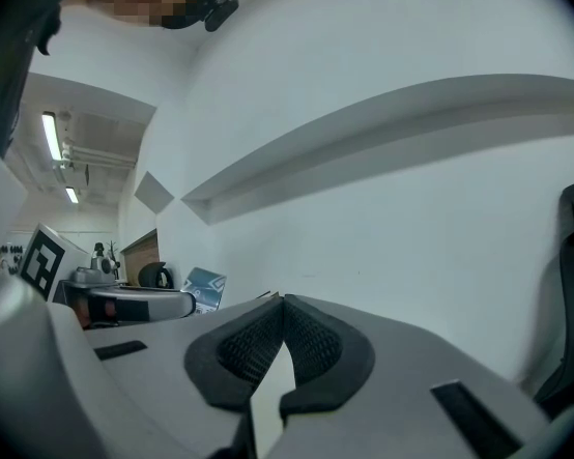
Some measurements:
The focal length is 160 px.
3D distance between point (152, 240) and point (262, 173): 70 in.
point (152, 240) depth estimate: 60 in.
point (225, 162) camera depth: 20 in.
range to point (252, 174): 25 in.
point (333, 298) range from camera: 20 in.
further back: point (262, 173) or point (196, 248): Point (196, 248).
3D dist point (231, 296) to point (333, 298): 21 in.
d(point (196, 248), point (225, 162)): 20 in.
